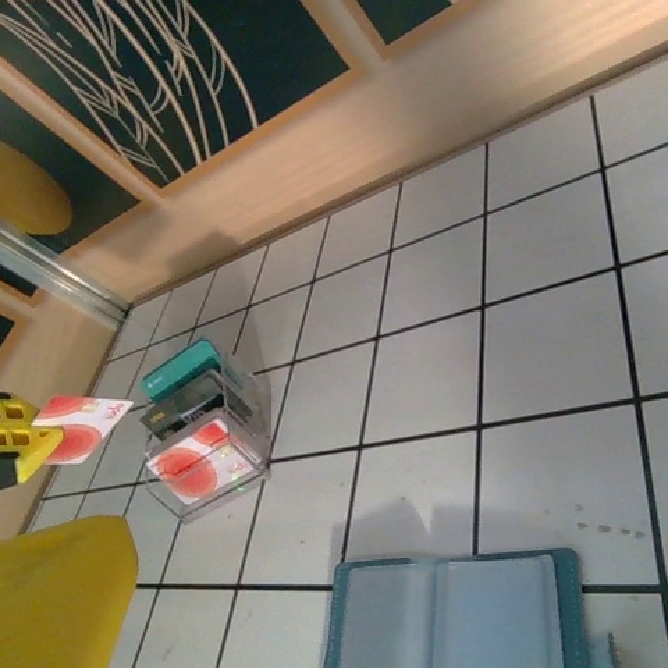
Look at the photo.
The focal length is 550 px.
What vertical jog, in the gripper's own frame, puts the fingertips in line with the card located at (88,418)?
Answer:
14.2 centimetres down
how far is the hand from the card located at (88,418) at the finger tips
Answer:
roughly 34.9 centimetres
